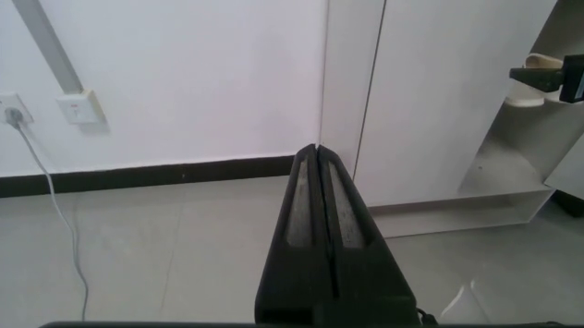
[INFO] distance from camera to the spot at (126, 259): 64.0 cm
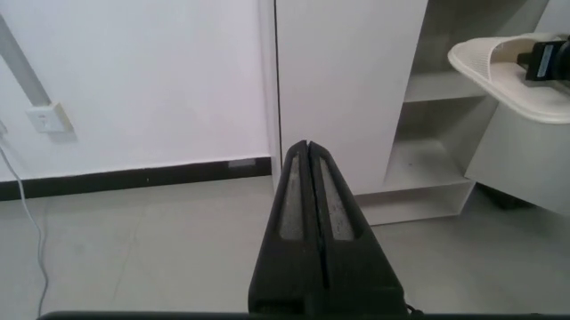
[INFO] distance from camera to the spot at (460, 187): 71.4 cm
